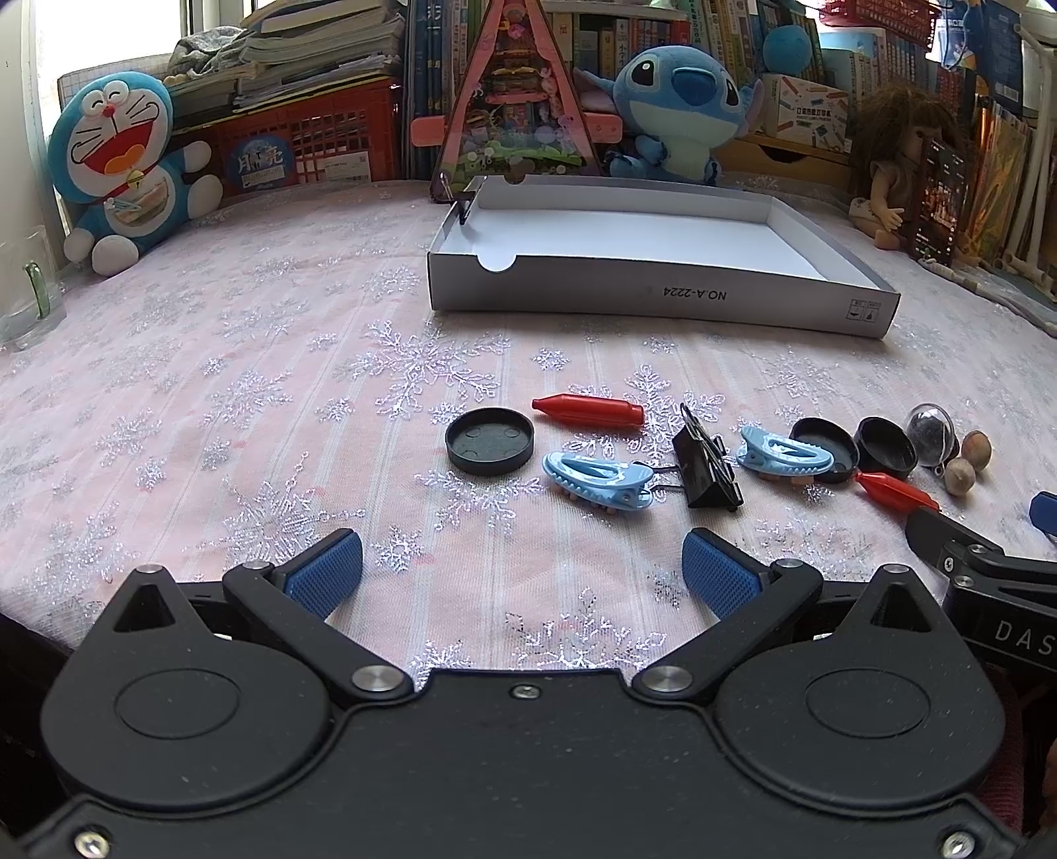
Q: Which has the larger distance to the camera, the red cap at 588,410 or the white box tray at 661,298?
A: The white box tray.
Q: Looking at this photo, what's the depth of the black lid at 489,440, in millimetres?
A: Approximately 191 mm.
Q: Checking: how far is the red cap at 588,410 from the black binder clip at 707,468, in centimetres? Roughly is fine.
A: Approximately 6 cm.
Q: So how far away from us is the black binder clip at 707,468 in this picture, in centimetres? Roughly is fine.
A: Approximately 17 cm.
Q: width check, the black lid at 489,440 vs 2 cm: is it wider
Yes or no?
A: Yes.
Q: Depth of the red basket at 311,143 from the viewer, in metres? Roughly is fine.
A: Approximately 0.51 m.
